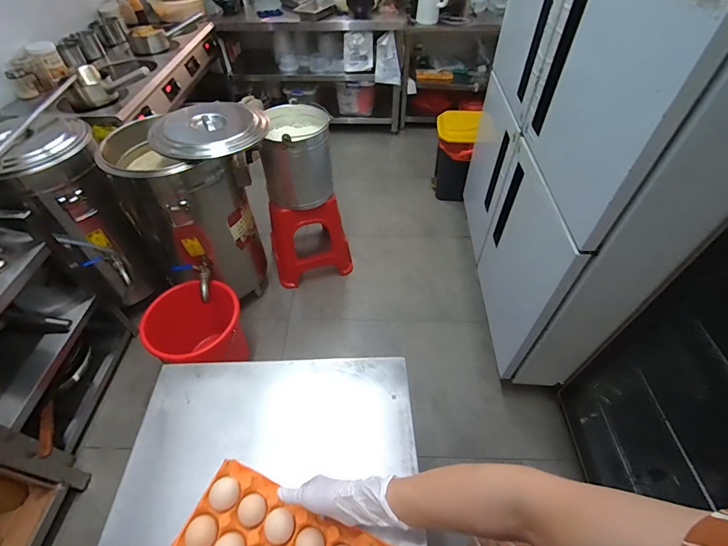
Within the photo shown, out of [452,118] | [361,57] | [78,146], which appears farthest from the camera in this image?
[361,57]

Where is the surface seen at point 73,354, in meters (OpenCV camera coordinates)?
(-1.102, 0.310, 1.345)

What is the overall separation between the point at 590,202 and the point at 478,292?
94.5cm

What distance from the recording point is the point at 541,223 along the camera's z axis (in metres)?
1.043

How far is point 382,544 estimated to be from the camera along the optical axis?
19.86 inches

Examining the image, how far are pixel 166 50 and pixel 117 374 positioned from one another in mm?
1678

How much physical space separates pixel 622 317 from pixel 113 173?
1609mm

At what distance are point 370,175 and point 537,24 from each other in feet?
4.722

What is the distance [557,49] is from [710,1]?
1.666 ft

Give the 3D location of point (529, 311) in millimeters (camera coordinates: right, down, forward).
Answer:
(528, 123, 1135)

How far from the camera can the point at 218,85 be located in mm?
2299

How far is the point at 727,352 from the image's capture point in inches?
28.57

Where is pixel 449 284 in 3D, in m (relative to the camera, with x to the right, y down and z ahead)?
(0.424, 0.056, 1.753)

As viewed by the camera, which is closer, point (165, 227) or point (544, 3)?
point (544, 3)

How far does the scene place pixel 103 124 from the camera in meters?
1.410

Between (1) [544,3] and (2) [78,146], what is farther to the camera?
(2) [78,146]

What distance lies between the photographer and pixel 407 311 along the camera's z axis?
170.8 cm

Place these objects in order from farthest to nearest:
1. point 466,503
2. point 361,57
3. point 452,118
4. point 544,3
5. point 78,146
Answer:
point 361,57 > point 452,118 > point 78,146 > point 544,3 > point 466,503

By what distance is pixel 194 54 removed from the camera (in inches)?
79.87

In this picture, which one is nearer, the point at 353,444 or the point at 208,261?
the point at 353,444

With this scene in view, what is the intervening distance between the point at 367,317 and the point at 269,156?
2.696 feet

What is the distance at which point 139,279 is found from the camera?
155.9 cm

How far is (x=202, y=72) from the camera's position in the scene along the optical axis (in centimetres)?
210.1
